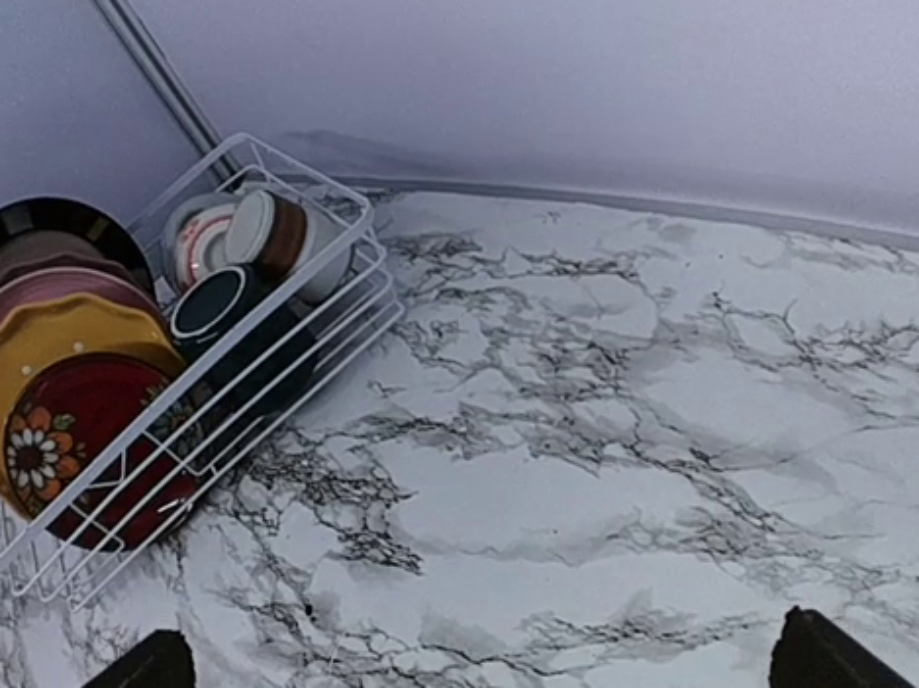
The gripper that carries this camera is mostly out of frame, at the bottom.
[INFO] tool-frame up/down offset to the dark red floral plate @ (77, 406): 6.0 inches down
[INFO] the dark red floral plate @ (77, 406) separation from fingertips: 17.5 inches
